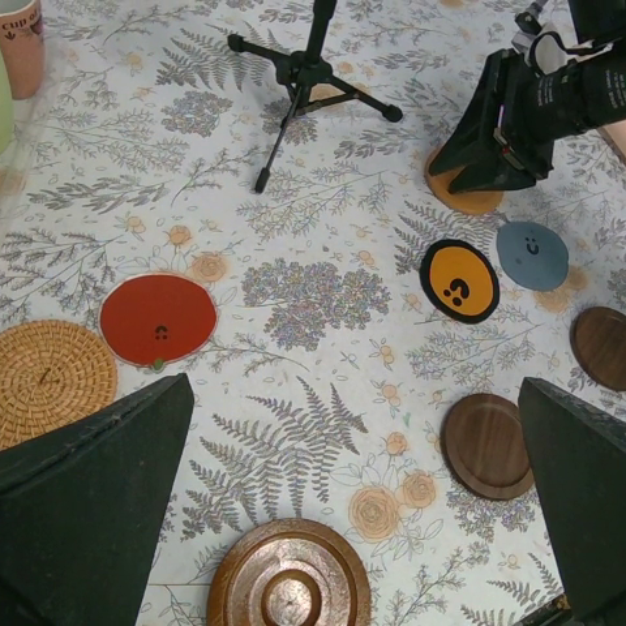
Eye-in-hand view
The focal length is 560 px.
[request] Is the target, the woven coaster at pixel [42, 374], left or right of where the fingers are?
[reply] left
[request] How far laterally do the gripper fingers have to travel to be aligned with the tan wooden coaster at pixel [291, 581], in cm? Number only. Positive means right.
[reply] -4.5
[request] What is the current distance between the fingertips and the red coaster at pixel [157, 322], in cm? Number only.
[reply] 32.7
[request] Along the gripper's forward direction, how far do the fingertips have left to the tan wooden coaster at pixel [291, 581], in cm? Number only.
[reply] 2.5
[request] What is the depth value of the woven coaster at pixel [42, 374], in cm? Number only.
[reply] 39.2
